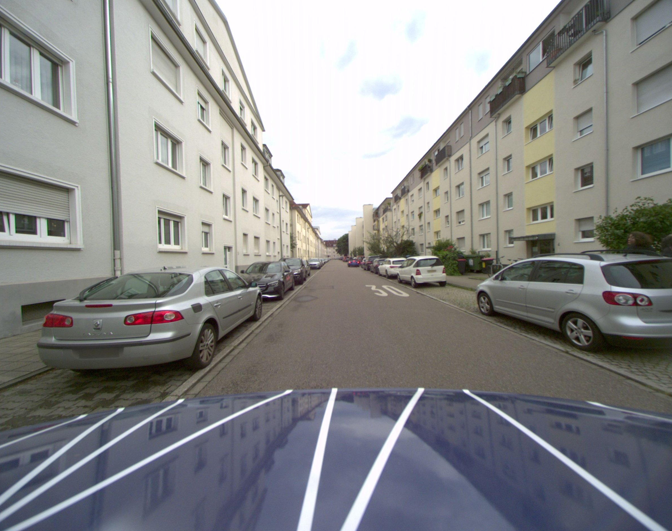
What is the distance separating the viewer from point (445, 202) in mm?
29580

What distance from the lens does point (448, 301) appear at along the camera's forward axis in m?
9.53

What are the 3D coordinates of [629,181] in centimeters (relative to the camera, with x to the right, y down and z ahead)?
(1284, -367, 1119)

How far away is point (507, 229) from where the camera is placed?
1918 centimetres

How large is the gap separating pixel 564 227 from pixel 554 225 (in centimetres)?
70

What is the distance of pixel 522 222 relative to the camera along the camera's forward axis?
57.7 feet

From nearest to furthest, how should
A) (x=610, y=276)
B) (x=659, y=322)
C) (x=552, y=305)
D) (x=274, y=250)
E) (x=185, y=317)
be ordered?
(x=185, y=317), (x=659, y=322), (x=610, y=276), (x=552, y=305), (x=274, y=250)

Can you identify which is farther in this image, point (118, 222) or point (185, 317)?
point (118, 222)

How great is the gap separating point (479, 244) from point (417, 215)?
17.7 meters

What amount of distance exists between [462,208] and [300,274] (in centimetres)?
1948

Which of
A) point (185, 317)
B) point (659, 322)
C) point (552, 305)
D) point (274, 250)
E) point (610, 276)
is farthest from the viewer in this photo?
point (274, 250)

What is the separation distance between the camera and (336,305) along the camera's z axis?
8.93 meters

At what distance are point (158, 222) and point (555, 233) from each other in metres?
20.2

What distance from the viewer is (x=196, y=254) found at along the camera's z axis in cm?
1136

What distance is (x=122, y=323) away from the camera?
282cm

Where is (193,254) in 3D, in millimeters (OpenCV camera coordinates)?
(-6224, -497, 11158)

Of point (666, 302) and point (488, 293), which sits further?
point (488, 293)

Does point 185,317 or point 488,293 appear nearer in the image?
point 185,317

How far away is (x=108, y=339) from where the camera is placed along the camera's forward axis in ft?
9.16

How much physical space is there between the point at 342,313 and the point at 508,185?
60.0ft

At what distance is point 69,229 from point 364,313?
7782 mm

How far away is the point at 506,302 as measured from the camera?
5.91 m

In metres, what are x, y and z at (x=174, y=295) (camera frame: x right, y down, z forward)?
(-2.18, 0.40, 3.43)
